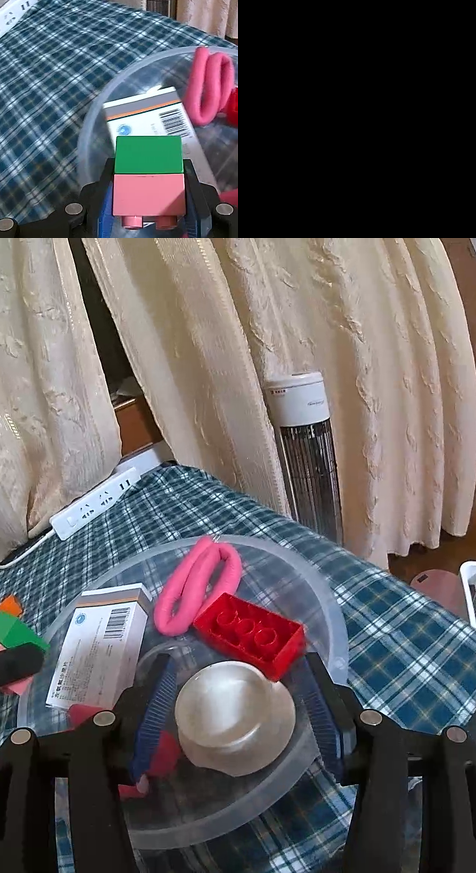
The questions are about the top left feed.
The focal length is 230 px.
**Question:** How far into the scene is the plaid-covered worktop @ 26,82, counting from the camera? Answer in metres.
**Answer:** 0.281 m.

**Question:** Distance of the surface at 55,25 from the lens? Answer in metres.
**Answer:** 0.356 m or so.

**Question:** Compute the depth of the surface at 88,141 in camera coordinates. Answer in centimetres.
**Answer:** Roughly 17.9 cm.

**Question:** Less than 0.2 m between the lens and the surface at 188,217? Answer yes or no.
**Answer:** Yes

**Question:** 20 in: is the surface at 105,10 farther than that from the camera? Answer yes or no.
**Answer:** No

